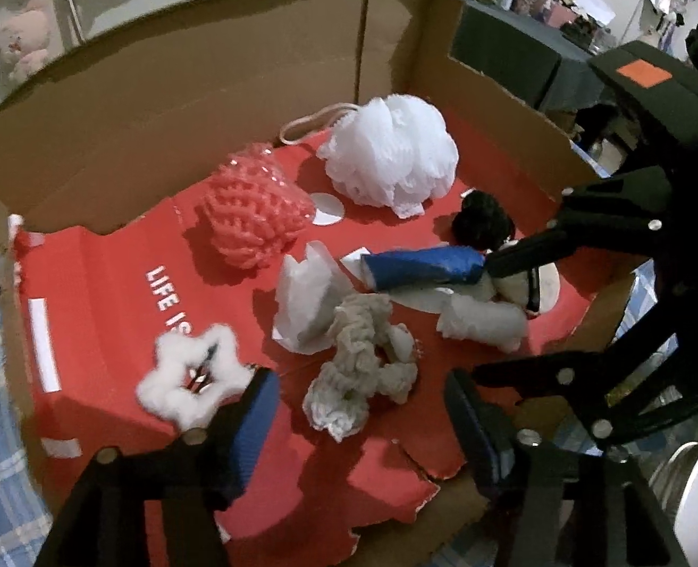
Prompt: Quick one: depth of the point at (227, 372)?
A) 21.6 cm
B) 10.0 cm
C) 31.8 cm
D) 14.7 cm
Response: D) 14.7 cm

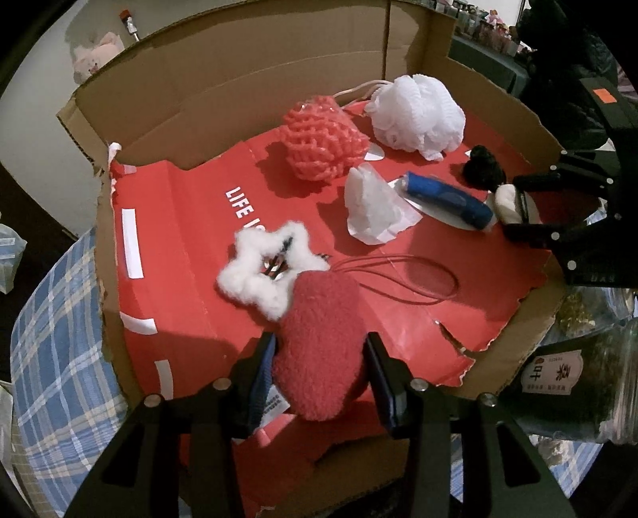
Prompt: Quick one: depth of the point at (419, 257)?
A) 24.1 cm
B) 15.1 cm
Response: B) 15.1 cm

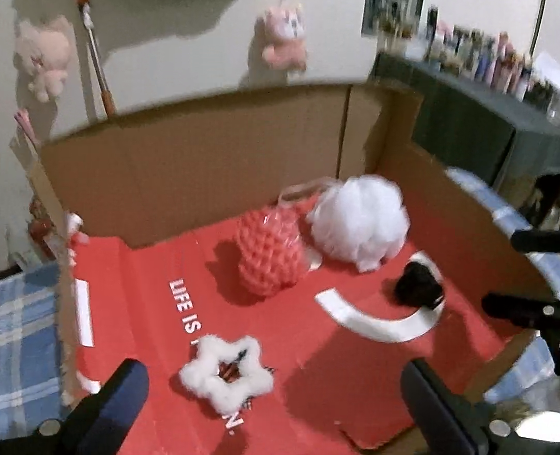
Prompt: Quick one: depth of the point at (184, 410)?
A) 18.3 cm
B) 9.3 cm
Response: A) 18.3 cm

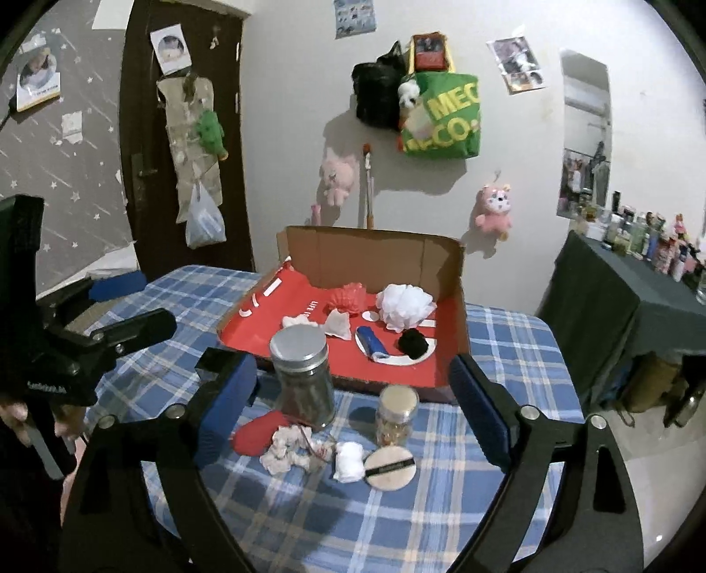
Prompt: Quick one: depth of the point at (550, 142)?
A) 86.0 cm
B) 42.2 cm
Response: A) 86.0 cm

